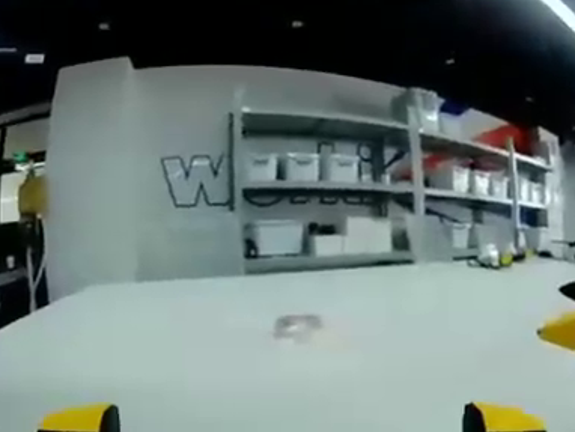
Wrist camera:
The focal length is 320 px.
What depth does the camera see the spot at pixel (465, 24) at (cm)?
It's 242.9 centimetres away.
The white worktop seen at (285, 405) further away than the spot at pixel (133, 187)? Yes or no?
No.
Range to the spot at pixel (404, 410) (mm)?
219 millimetres from the camera.
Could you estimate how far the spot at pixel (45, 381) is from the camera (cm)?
The camera is 25.1 centimetres from the spot at pixel (45, 381).
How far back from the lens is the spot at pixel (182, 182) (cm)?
It's roughly 276.5 centimetres from the lens.
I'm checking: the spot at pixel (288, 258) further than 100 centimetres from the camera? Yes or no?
Yes.
